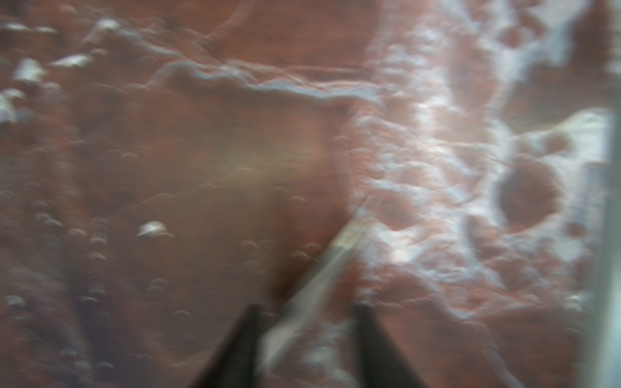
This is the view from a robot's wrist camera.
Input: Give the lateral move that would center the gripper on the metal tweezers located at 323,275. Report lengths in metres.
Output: 0.007m right
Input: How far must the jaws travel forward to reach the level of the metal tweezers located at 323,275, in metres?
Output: 0.010m
